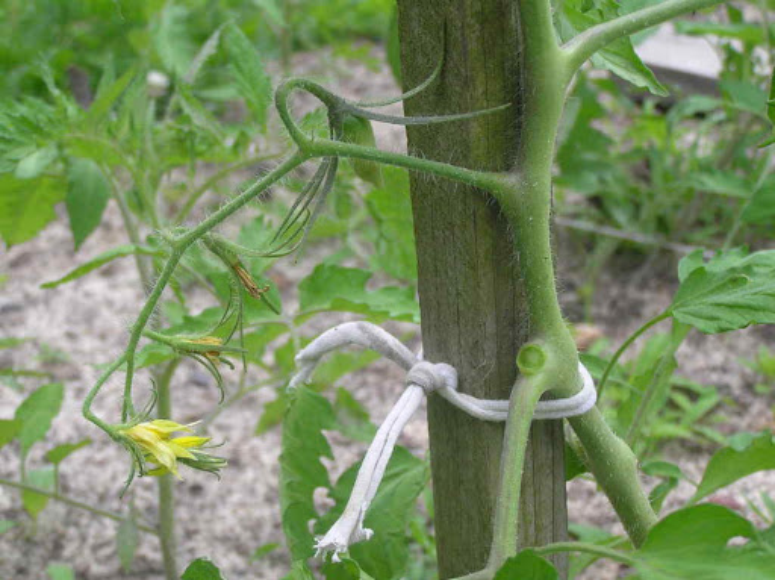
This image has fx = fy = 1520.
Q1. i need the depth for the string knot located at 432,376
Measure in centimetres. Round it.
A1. 45 centimetres

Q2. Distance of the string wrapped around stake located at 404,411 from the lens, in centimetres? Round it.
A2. 45 centimetres

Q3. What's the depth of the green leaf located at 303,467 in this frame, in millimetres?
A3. 539 millimetres

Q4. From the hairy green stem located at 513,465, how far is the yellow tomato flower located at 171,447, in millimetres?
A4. 92 millimetres

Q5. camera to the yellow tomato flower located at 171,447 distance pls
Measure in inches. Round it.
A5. 16 inches

